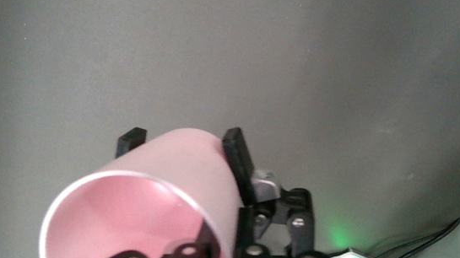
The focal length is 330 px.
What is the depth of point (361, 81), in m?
0.560
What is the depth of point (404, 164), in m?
0.664
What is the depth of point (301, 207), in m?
0.170
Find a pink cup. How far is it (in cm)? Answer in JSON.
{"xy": [153, 191], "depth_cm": 20.2}
